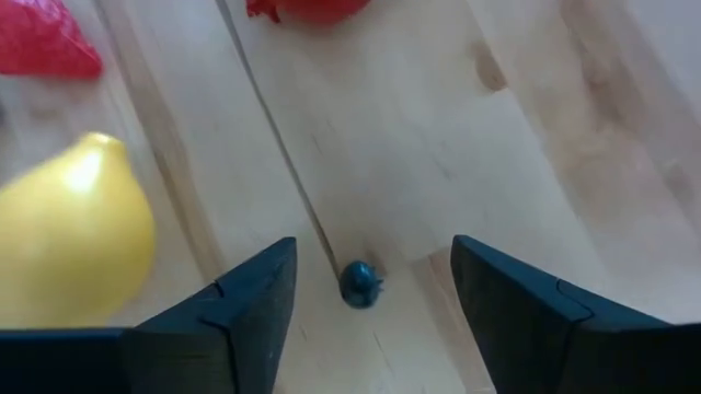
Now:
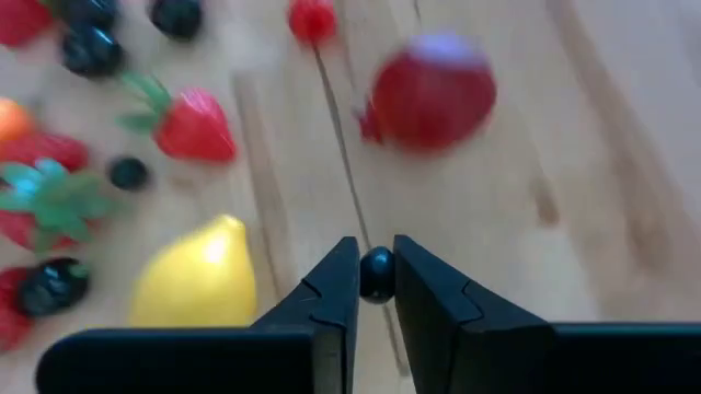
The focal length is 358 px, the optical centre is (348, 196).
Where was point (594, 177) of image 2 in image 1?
[540, 26]
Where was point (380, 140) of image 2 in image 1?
[276, 16]
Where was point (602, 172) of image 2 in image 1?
[549, 18]
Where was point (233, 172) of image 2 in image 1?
[105, 91]
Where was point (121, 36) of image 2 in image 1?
out of view
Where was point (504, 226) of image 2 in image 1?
[442, 99]
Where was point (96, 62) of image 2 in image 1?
out of view
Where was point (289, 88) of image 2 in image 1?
out of view
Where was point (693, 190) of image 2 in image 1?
[654, 22]
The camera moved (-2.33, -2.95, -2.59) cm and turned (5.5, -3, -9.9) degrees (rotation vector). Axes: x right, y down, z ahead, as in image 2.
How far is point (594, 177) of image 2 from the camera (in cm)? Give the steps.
Same point in image 1: (540, 26)
Lens distortion: small
With the camera's turn undone = (540, 26) rotated by (-5.5, 3, 9.9) degrees = (581, 98)
Shift in y = 98 − 177 = -79 px
Pixels from centre = 98 − 196 = -98 px
Depth = (focal length × move down − pixels from centre × move ahead) ÷ shift = (358 × (-2.95) − (-98) × (-2.59)) ÷ (-79) = (-1056.1 − 253.82) ÷ (-79) = -1309.92 ÷ (-79) = 16.6 cm
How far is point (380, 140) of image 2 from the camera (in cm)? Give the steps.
Same point in image 1: (276, 16)
Lens distortion: small
With the camera's turn undone = (276, 16) rotated by (-5.5, 3, 9.9) degrees = (325, 51)
Shift in y = 51 − 140 = -89 px
Pixels from centre = 51 − 196 = -145 px
Depth = (focal length × move down − pixels from centre × move ahead) ÷ shift = (358 × (-2.95) − (-145) × (-2.59)) ÷ (-89) = (-1056.1 − 375.55) ÷ (-89) = -1431.65 ÷ (-89) = 16.1 cm
